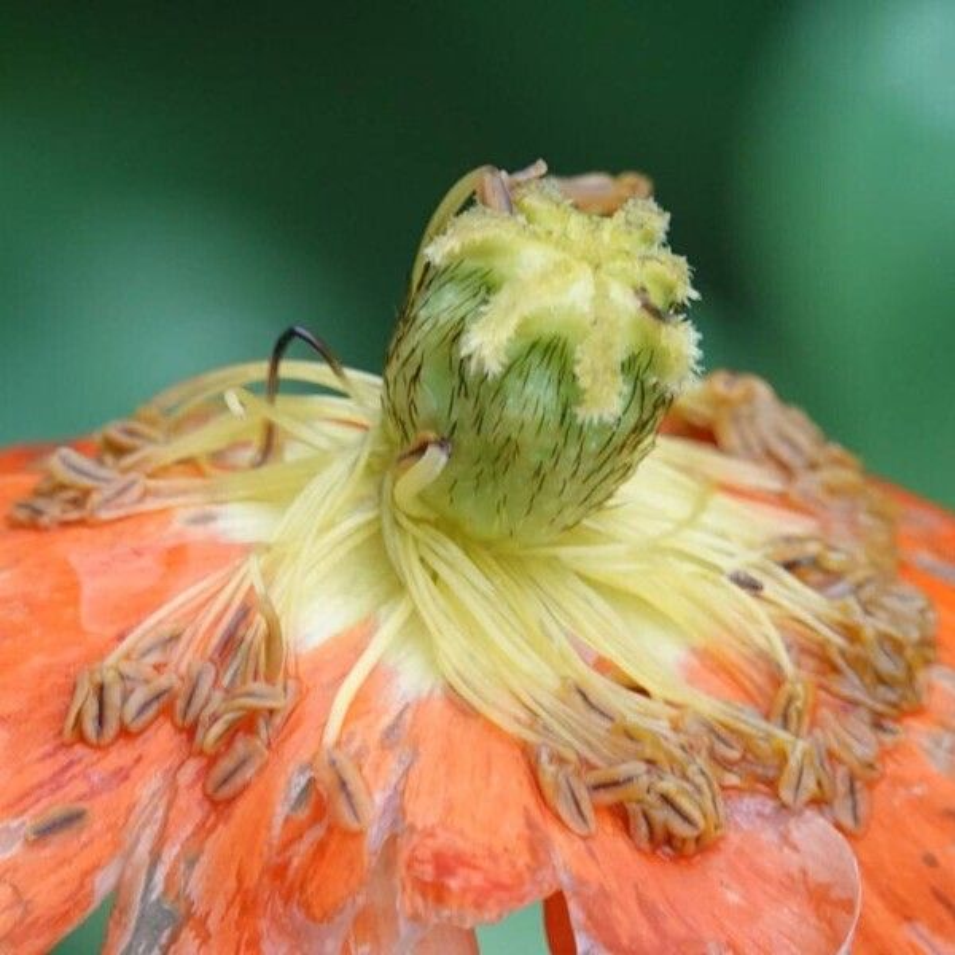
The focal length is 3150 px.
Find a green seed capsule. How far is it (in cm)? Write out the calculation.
Location: (538, 358)
Edge pixels: (468, 534), (631, 199)
Size in the image = sqrt((631 - 468)^2 + (534 - 199)^2) = 373 px
Real size: about 1.2 cm
Depth = focal length * real size / size in the image = 3150 * 1.2 / 373 = 10.1 cm
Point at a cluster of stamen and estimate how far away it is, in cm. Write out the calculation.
Location: (516, 604)
Edge pixels: (13, 514), (930, 661)
Size in the image = sqrt((930 - 13)^2 + (661 - 514)^2) = 929 px
Real size: about 3.2 cm
Depth = focal length * real size / size in the image = 3150 * 3.2 / 929 = 10.9 cm
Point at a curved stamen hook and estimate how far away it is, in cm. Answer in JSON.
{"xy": [274, 378], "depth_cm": 11.5}
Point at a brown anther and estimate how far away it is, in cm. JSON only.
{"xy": [604, 190], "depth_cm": 11.8}
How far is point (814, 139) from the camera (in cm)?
15.8
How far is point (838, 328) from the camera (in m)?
0.16
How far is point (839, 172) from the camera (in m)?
0.16
